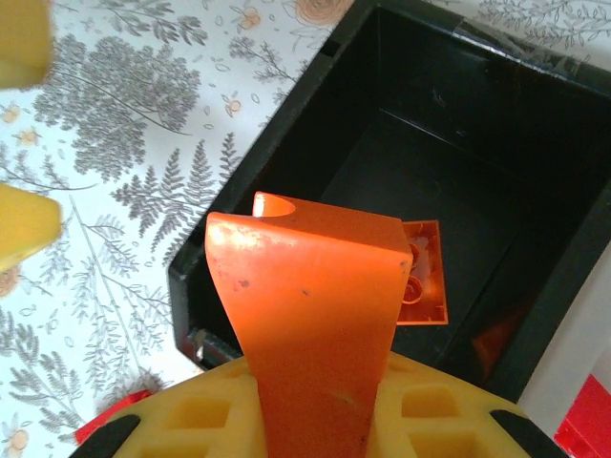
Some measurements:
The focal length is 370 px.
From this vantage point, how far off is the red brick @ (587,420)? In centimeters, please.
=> 13.8
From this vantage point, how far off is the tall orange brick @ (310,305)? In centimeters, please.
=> 7.0
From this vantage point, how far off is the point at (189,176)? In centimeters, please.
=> 23.7
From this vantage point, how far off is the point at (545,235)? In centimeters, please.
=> 15.1
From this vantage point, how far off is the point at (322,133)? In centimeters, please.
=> 17.0
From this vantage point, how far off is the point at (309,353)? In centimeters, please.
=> 7.4
